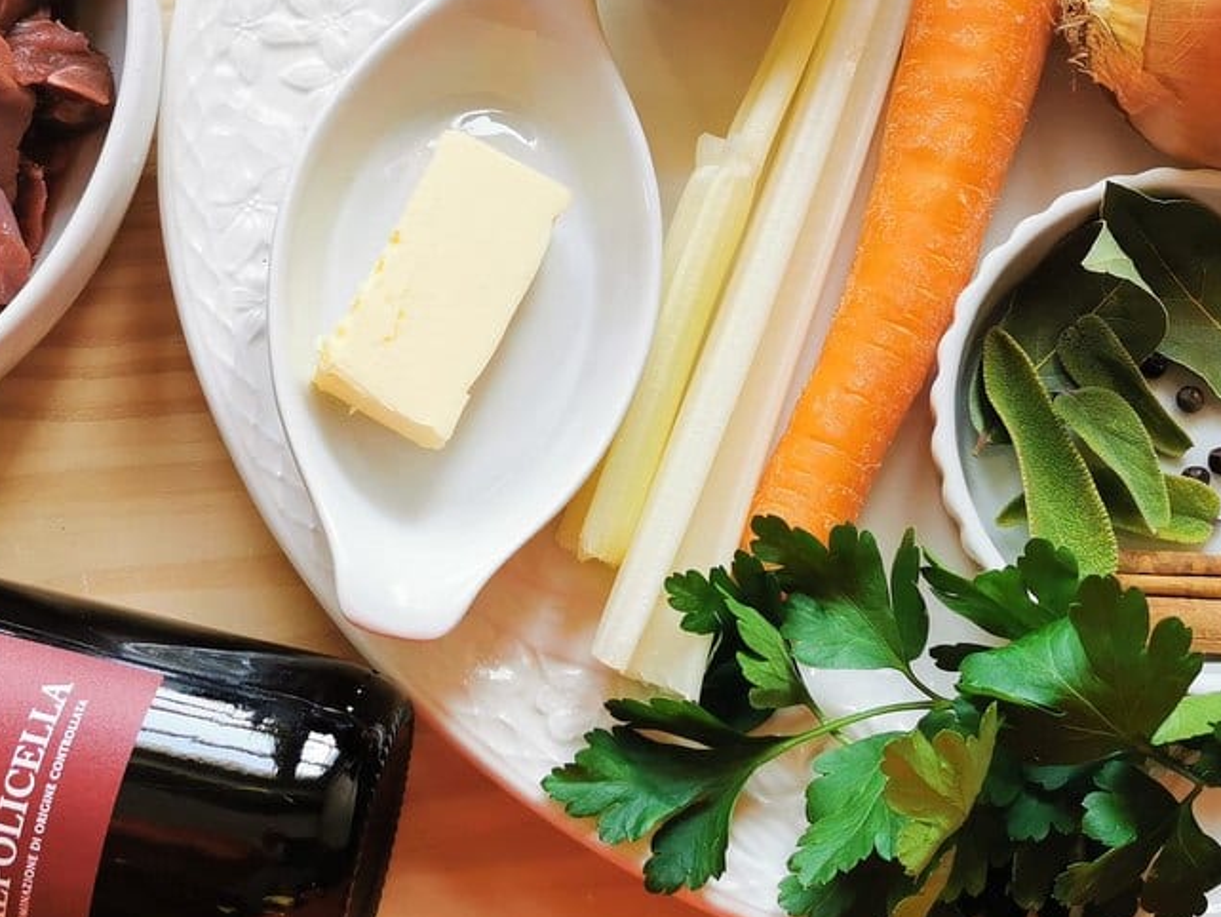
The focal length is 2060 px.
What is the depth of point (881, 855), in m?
0.395
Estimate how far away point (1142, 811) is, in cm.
39.5
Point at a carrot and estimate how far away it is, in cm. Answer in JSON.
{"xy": [930, 179], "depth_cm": 45.0}
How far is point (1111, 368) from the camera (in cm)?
44.1
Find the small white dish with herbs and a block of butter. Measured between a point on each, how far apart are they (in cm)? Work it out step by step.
Small white dish with herbs: at (1214, 411), depth ≈ 45.4 cm
Block of butter: at (442, 290), depth ≈ 42.9 cm
Difference across the image ≈ 17.1 cm
Depth difference = 45.4 - 42.9 = 2.5 cm
Distance = sqrt(difference across the image^2 + depth difference^2) = sqrt(17.1^2 + 2.5^2) = 17.3 cm
